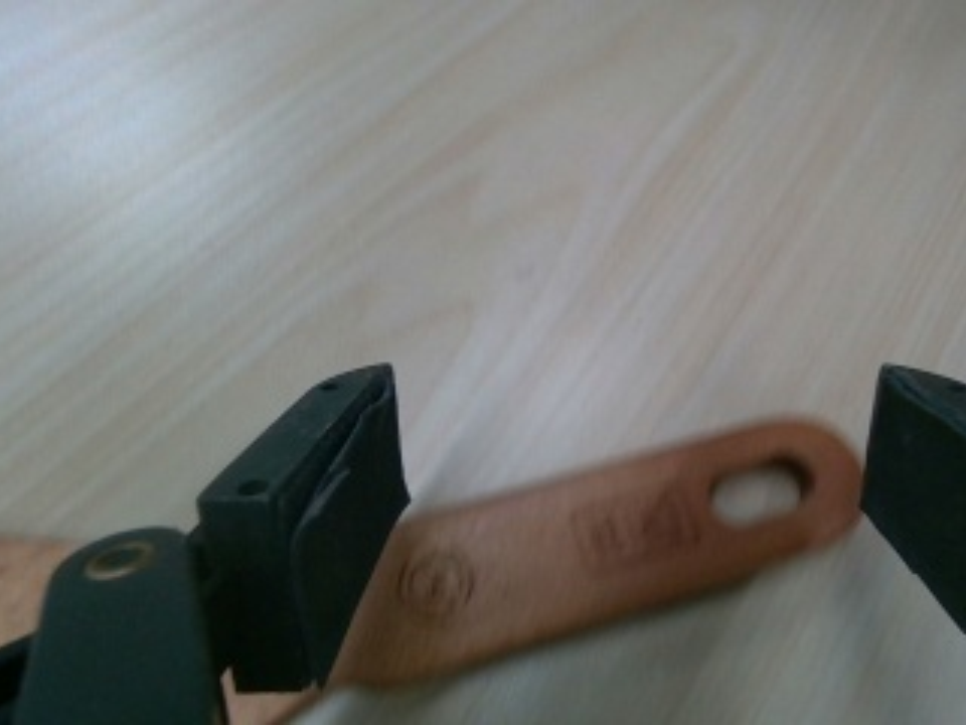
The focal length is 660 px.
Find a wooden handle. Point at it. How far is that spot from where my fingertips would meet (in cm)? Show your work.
Where the fingertips would meet: at (627, 400), depth ≈ 11.2 cm
Wooden handle: at (511, 569), depth ≈ 11.2 cm
Ahead = object depth - fingertip depth = 11.2 - 11.2 = 0.0 cm
Right of the fingertips ≈ -2.0 cm
Down from the fingertips ≈ 2.9 cm
Distance = sqrt(ahead^2 + right^2 + down^2) = sqrt(0.0^2 + (-2.0)^2 + 2.9^2) = 3.5 cm
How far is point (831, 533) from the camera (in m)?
0.119
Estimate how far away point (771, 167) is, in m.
0.165
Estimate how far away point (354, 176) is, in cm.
15.5
